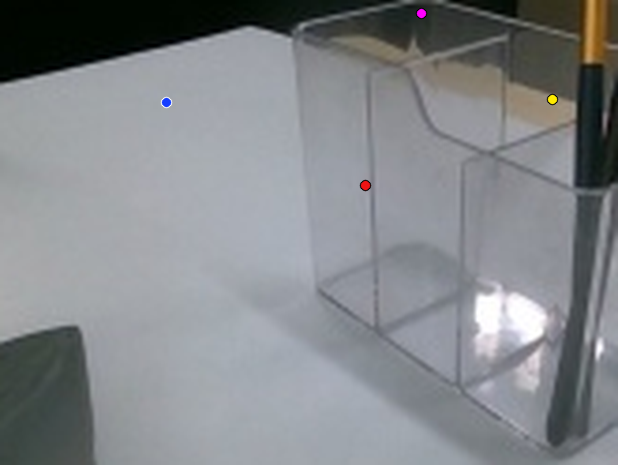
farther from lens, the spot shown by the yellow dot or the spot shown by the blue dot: The spot shown by the blue dot
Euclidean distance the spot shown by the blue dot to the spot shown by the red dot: 28.8 centimetres
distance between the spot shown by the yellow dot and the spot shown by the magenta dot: 5.9 centimetres
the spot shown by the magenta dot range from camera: 28.9 centimetres
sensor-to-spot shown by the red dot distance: 25.9 centimetres
